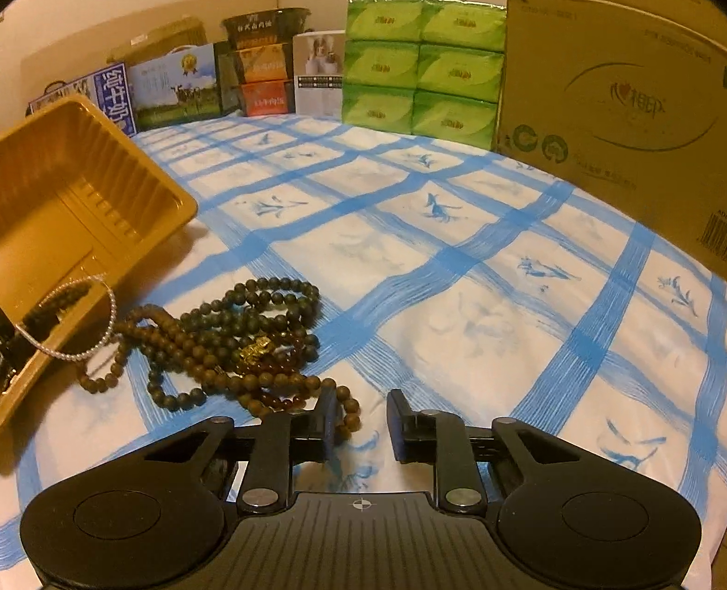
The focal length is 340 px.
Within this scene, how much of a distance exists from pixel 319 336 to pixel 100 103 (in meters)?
0.900

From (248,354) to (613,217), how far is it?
0.404 m

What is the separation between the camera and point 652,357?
0.582 feet

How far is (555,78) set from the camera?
0.331 metres

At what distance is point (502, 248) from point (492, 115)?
0.295 m

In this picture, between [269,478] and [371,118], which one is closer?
[269,478]

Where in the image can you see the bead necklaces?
[232,336]

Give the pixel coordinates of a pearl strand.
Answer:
(79,318)

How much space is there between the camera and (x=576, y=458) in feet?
0.202

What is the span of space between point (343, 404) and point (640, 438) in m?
0.171

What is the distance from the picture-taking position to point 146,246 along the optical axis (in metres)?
0.227

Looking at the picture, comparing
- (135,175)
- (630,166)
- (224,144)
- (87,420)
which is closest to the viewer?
(87,420)

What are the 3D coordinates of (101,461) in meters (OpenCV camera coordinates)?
(-0.138, 0.086, 0.127)

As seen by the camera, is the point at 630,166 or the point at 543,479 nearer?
the point at 543,479

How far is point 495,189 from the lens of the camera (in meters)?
0.357

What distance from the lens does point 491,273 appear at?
9.57 inches

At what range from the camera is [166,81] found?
2.098 feet

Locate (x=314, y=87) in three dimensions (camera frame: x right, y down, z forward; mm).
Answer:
(-93, -400, 574)

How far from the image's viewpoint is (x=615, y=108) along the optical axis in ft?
0.936
